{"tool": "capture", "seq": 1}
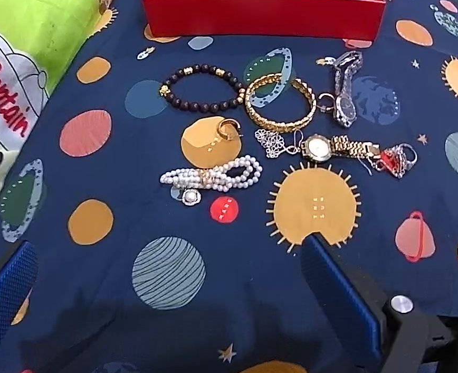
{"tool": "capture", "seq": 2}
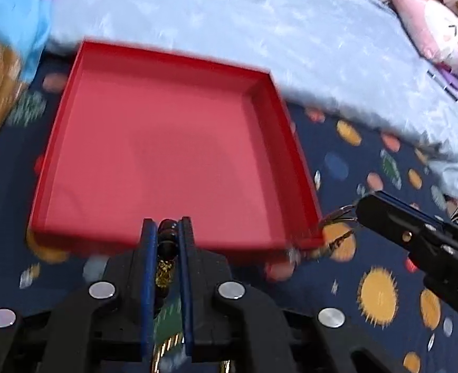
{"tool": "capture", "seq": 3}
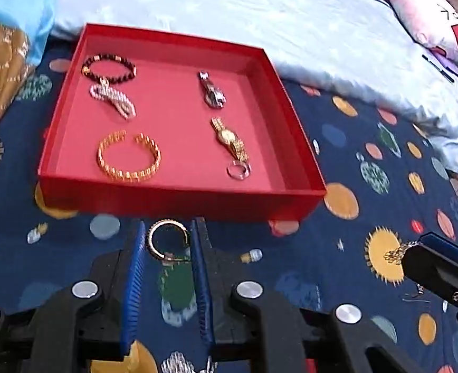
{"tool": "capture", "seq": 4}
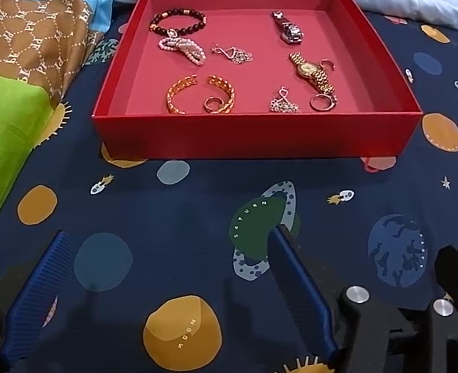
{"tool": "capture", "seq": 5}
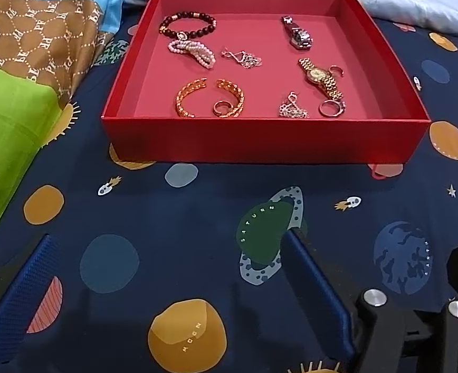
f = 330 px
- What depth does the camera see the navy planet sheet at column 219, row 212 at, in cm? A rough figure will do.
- Approximately 23 cm.
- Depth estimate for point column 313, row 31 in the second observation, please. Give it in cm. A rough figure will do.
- The camera is 60 cm from point column 313, row 31 in the second observation.
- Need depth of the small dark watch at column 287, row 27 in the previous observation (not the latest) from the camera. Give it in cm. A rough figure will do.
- About 32 cm from the camera.
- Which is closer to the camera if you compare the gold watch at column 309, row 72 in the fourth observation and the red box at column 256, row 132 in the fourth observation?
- Pretty sure it's the red box.
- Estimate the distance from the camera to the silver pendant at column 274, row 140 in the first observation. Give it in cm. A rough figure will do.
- Estimated at 25 cm.
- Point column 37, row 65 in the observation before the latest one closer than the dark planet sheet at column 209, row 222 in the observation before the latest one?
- no
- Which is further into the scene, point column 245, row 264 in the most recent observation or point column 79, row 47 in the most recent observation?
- Point column 79, row 47 in the most recent observation, by depth.
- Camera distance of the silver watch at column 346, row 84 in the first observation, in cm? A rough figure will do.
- Depth: 27 cm.
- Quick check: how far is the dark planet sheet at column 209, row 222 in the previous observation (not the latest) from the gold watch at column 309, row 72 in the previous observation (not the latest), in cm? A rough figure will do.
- About 18 cm, straight-line.
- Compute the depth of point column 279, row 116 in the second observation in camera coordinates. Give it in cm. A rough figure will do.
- Close to 38 cm.
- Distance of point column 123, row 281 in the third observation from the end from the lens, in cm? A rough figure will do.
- Point column 123, row 281 in the third observation from the end sits about 9 cm away.
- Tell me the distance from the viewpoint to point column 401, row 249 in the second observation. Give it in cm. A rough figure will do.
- 39 cm from the camera.
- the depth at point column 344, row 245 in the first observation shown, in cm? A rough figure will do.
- It's roughly 21 cm from the lens.
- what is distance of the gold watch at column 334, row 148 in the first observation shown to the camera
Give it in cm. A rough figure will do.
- Its depth is about 24 cm.
